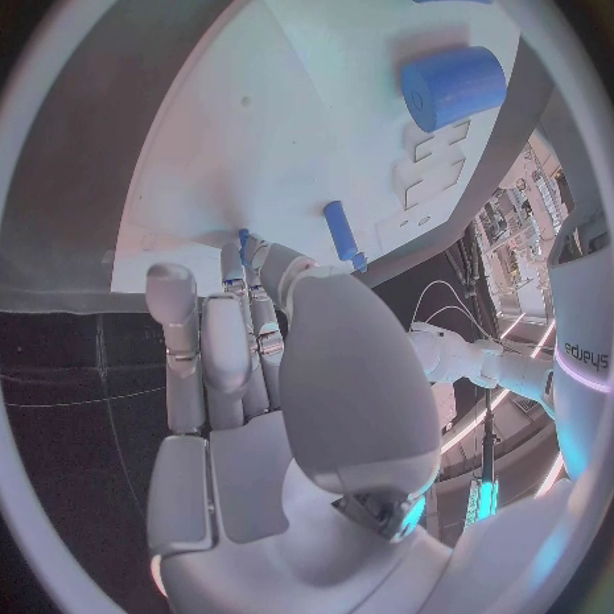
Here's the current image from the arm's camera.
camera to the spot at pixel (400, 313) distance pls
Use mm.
Maybe 748 mm.
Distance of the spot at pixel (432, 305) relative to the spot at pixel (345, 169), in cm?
~78.2 cm
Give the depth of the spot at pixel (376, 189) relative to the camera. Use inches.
Roughly 6.0 in from the viewpoint.
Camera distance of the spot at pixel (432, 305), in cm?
Somewhere near 68.5 cm.
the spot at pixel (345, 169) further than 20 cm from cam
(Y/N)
N.
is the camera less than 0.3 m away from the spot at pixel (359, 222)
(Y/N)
Y.
